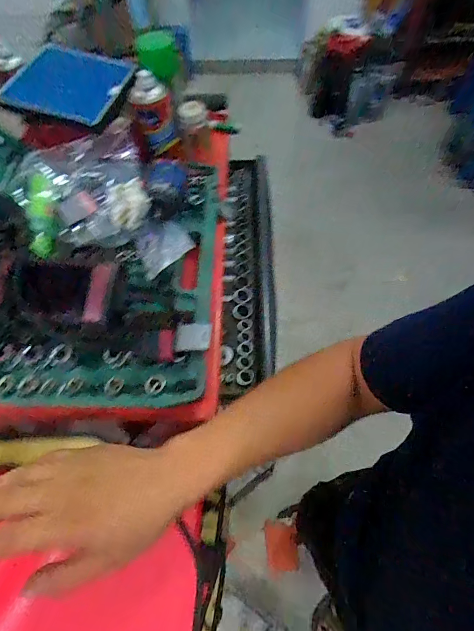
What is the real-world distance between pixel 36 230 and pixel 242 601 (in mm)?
1227

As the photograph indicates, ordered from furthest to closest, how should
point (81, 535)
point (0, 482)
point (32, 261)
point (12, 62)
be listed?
point (12, 62), point (32, 261), point (0, 482), point (81, 535)

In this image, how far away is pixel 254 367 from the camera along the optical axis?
22.94 inches

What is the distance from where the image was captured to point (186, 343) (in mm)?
449

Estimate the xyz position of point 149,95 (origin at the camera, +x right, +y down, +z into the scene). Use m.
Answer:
(-0.144, -0.361, 0.554)

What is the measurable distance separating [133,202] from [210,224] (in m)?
0.155

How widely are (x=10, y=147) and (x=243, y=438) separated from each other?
0.643 metres

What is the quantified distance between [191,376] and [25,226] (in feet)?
1.132

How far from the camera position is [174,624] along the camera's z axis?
1.295ft

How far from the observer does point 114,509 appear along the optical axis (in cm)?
25.5

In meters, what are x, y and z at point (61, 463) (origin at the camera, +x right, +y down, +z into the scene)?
(-0.145, 0.123, 0.278)

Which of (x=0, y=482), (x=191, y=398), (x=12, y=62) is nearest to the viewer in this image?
(x=0, y=482)

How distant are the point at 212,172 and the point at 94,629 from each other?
2.253ft

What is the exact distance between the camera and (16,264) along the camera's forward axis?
48.6 cm

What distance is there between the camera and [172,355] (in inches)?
18.02

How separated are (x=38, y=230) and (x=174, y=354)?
29.3 centimetres

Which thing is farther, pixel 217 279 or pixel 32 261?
pixel 217 279

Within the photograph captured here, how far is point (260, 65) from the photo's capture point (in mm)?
728

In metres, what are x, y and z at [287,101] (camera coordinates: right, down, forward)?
(0.132, -0.560, 0.882)

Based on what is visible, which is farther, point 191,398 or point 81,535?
point 191,398

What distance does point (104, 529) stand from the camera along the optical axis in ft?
0.812

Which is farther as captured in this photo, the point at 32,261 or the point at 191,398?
the point at 32,261

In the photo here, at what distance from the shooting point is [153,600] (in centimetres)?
40.6
